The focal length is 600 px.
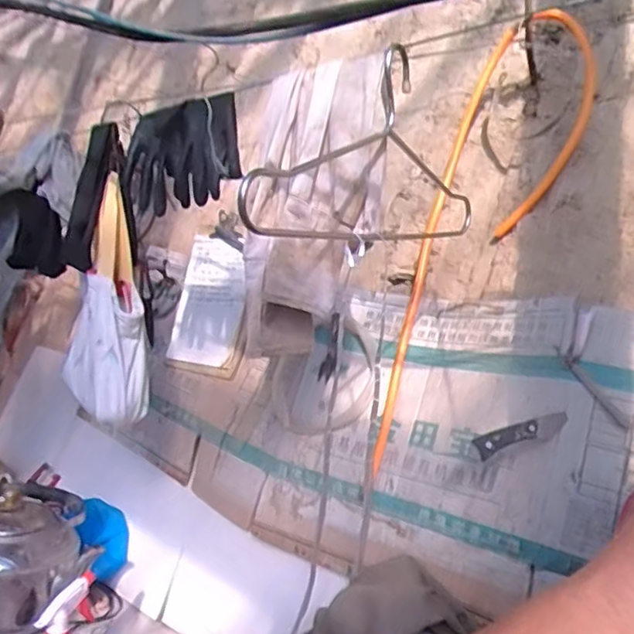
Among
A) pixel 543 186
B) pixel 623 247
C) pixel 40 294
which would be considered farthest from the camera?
pixel 40 294

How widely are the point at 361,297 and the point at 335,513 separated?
1.162ft

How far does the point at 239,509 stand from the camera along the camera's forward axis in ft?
3.369

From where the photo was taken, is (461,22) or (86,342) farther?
(461,22)

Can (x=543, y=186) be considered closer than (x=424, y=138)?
Yes

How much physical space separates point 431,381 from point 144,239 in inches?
34.88

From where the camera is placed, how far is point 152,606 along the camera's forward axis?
1091 mm

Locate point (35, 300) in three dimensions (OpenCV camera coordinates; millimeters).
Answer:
(-858, -51, 1842)

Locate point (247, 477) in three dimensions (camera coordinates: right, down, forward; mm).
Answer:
(-120, 275, 1033)

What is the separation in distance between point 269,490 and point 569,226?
0.618 meters

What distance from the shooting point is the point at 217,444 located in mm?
1096

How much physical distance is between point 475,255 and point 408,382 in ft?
0.783

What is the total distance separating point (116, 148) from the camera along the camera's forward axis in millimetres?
909

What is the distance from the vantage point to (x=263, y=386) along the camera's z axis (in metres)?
1.075

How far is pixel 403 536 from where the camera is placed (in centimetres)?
84.0

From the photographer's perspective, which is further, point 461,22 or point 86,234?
point 461,22

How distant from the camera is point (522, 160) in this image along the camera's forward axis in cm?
97.9

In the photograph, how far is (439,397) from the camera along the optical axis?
0.898 m

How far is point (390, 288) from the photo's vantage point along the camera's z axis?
103.9 cm

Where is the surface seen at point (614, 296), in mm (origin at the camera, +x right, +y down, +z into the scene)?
(400, -28, 812)

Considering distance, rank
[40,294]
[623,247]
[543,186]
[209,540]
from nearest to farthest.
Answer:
[623,247], [543,186], [209,540], [40,294]

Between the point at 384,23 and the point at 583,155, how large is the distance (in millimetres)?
570

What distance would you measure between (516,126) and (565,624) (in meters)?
0.952
